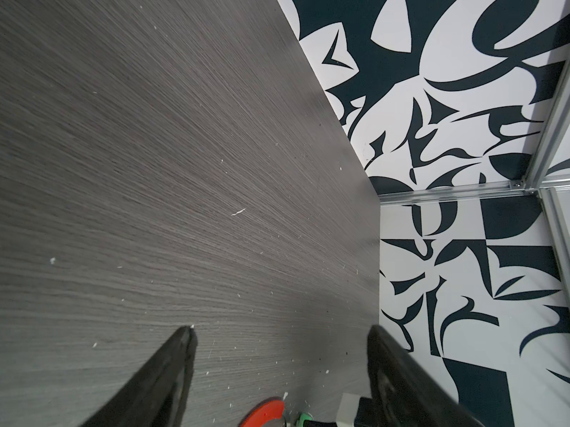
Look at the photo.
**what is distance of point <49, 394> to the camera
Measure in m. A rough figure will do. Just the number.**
0.14

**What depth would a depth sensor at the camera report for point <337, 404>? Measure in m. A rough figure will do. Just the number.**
0.46

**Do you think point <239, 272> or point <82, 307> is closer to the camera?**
point <82, 307>

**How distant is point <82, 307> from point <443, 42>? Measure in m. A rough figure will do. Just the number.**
0.61

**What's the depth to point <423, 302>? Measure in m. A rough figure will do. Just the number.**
0.78

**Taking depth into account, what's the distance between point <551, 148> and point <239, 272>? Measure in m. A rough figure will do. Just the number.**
0.77

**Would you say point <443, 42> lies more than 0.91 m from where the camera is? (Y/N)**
N.

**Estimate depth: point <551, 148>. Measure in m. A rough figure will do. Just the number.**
0.57

